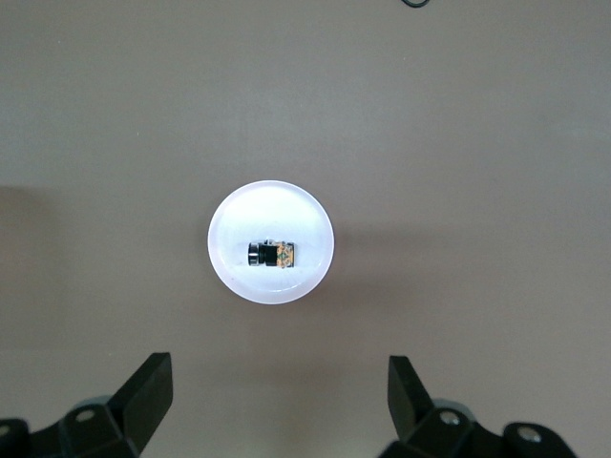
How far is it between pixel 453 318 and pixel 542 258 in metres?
0.163

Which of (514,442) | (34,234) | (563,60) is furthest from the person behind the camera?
(34,234)

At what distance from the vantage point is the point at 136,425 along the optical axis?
4.68 inches

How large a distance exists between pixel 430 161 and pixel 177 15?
1.363ft

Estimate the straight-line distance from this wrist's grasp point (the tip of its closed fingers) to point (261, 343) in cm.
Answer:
43.9

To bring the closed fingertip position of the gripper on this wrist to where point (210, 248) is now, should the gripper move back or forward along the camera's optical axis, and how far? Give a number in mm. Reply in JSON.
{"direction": "forward", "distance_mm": 381}

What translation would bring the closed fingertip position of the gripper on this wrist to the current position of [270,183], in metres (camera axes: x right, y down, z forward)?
(-0.043, -0.127, 0.370)

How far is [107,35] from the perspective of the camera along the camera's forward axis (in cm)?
51.7

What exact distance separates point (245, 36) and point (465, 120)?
0.336 meters

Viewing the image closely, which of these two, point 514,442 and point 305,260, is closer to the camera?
point 514,442

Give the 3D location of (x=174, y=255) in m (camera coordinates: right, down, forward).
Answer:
(-0.204, 0.038, 0.562)

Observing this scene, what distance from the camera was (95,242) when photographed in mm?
559

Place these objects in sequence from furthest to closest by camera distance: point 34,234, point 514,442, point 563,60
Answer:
point 34,234, point 563,60, point 514,442

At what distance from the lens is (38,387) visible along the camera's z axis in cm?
58.9

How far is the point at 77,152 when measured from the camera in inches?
21.23

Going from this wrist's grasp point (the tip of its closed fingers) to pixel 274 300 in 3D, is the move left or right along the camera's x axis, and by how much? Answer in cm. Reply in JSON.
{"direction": "left", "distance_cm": 4.0}

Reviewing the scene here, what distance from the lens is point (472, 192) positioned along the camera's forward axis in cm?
54.9

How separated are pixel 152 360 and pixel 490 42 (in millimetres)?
586

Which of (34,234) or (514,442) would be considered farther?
(34,234)

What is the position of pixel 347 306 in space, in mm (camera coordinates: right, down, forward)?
(62, 118, 574)

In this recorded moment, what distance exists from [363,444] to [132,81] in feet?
2.189

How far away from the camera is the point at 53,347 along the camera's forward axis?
581 mm

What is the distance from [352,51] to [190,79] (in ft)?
0.769

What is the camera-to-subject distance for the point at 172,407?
0.595 meters

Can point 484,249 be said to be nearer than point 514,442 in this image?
No

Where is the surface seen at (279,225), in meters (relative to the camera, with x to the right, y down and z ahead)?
(-0.043, -0.007, 0.552)

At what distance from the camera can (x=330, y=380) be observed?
59.0 centimetres
